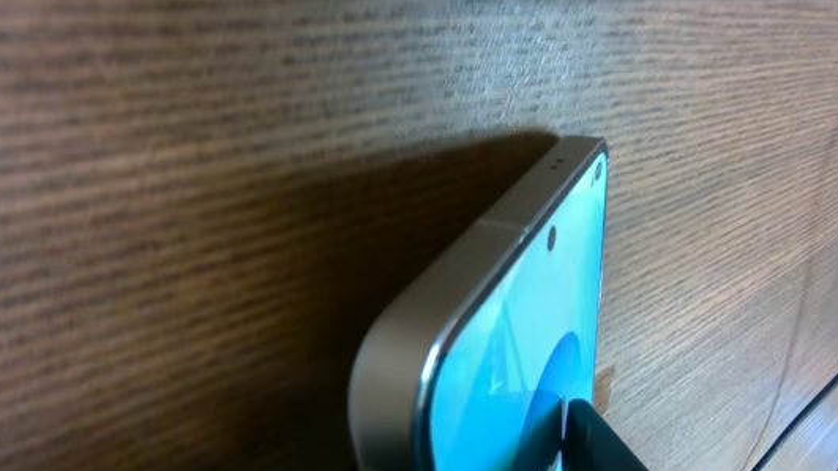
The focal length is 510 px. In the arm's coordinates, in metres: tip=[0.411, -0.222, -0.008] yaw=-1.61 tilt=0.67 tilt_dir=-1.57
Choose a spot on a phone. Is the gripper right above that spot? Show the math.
Phone: pixel (474, 364)
Spot straight below the gripper: (490, 427)
Gap right in the image ≈ -0.017 m
Gap up in the image ≈ 0.034 m
Image right, in the arm's axes = (cos(yaw), sin(yaw)) = (cos(-1.61), sin(-1.61)) = (-0.039, -0.999)
Image up, in the arm's axes = (-sin(yaw), cos(yaw)) = (0.999, -0.039)
Move = gap right * image right + gap up * image up = -0.017 * (-0.039, -0.999) + 0.034 * (0.999, -0.039) = (0.035, 0.016) m
New position = tip + move = (0.411, -0.222) + (0.035, 0.016) = (0.446, -0.206) m
Length of the move = sqrt(0.035^2 + 0.016^2) = 0.038 m
Lined up (within 0.02 m)? 0.038 >= 0.02, so no
